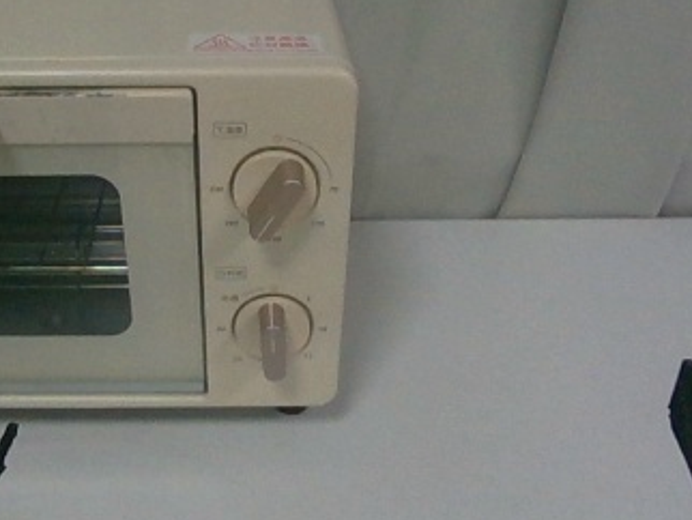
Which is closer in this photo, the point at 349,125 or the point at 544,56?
the point at 349,125

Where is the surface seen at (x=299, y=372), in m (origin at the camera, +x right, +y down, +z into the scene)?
(-0.023, 0.053, 0.415)

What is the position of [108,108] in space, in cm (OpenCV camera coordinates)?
(-9.2, -5.9, 32.2)

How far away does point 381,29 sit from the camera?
1.745ft

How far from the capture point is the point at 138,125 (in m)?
0.33

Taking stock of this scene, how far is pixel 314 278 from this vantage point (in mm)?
381

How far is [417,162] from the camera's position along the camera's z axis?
601 millimetres

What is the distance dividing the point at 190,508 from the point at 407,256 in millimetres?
249

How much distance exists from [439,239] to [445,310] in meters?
0.08

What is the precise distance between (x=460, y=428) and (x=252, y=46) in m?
0.24

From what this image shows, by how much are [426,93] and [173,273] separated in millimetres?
258

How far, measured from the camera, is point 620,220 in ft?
2.14

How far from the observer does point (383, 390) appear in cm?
48.7

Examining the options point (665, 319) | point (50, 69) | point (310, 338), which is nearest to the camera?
point (50, 69)

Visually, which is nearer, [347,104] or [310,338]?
[347,104]

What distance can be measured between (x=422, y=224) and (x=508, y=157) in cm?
7.5

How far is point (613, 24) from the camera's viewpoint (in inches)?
20.72

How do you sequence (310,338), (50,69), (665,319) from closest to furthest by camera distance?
(50,69) → (310,338) → (665,319)

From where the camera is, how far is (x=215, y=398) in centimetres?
41.9

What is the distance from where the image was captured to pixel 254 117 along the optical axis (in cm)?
33.3

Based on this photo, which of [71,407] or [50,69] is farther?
[71,407]

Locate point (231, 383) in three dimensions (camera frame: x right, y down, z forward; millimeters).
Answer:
(-56, 59, 414)

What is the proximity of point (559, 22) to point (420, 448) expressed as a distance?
279 mm
